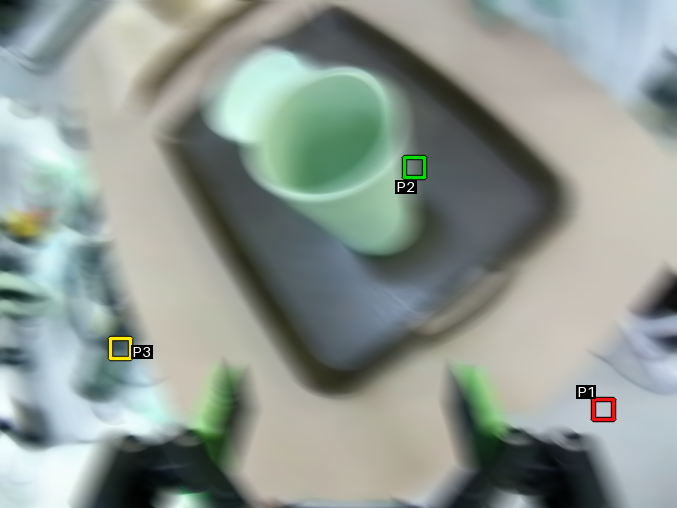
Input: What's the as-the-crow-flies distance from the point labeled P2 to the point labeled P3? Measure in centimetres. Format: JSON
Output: {"result_cm": 57.1}
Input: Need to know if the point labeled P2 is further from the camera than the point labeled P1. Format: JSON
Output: {"result": false}
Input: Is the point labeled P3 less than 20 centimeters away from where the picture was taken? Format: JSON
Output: {"result": false}
